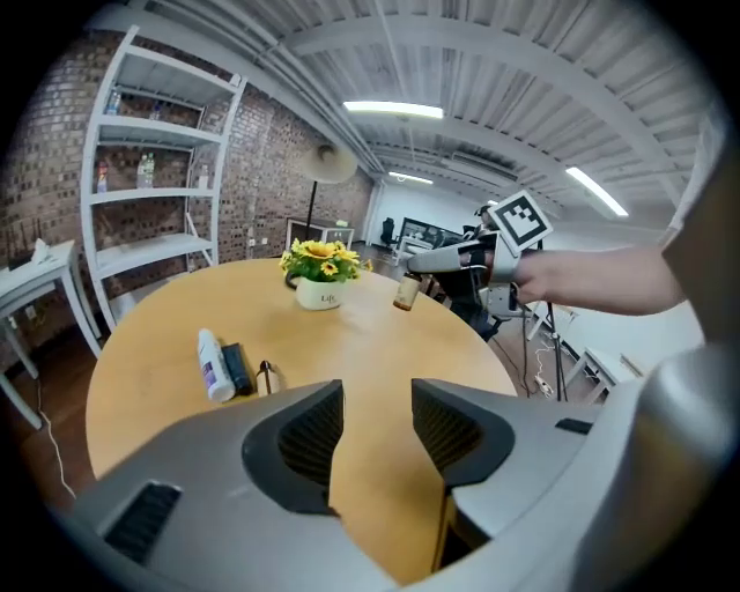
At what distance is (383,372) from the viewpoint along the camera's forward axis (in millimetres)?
319

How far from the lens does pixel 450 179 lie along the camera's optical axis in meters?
4.41

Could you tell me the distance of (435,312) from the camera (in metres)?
0.64

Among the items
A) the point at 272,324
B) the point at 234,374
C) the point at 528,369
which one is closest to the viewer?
the point at 234,374

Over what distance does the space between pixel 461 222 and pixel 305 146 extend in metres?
4.48

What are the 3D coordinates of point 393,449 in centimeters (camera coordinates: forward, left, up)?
(19.1, -2.7, -21.7)

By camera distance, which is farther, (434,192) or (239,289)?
(434,192)

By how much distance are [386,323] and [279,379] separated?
0.31 metres

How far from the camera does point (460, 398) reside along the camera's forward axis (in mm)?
76

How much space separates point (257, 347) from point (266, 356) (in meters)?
0.03

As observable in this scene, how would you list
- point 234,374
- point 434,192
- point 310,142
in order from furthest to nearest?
point 434,192 → point 310,142 → point 234,374

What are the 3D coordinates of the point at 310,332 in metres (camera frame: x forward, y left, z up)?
(0.370, 0.142, -0.091)

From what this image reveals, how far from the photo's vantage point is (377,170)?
188.76 inches

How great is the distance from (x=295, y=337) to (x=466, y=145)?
13.754 feet

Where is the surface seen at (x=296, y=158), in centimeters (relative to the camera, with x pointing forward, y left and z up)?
(226.2, 124.4, 212.7)

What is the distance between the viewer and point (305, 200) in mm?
2913

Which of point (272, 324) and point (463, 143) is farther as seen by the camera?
point (463, 143)

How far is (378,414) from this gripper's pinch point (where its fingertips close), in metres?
0.19

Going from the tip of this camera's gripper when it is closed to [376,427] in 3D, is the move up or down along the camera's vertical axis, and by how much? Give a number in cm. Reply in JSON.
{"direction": "down", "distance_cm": 14.5}

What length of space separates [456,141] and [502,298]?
404.8 cm

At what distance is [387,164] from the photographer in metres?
4.71

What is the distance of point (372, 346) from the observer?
0.39m

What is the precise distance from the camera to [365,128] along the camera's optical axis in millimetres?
2999

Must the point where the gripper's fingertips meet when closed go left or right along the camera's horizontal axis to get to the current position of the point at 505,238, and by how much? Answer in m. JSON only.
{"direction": "right", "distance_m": 0.145}

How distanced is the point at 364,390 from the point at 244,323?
291 millimetres

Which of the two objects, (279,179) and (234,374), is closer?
(234,374)

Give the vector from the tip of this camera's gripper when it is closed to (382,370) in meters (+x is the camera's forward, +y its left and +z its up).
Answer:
(0.214, -0.007, -0.102)
